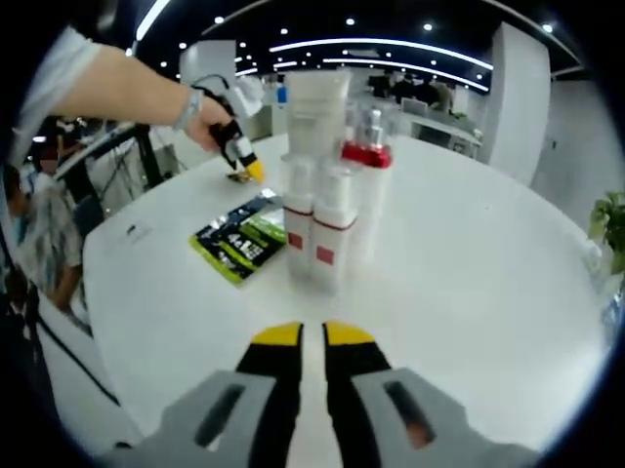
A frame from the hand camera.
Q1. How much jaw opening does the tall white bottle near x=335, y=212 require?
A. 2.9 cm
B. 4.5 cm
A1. A

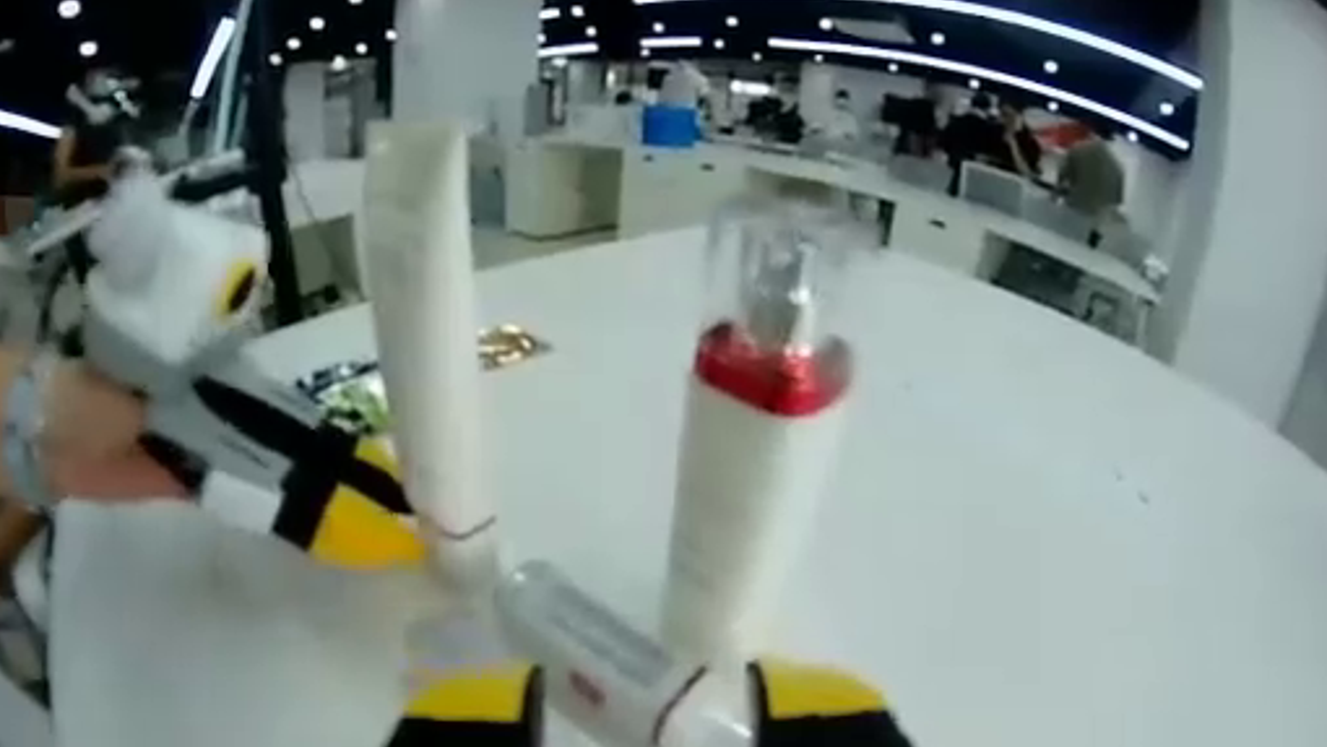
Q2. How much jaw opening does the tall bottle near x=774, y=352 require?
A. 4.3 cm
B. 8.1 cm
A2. A

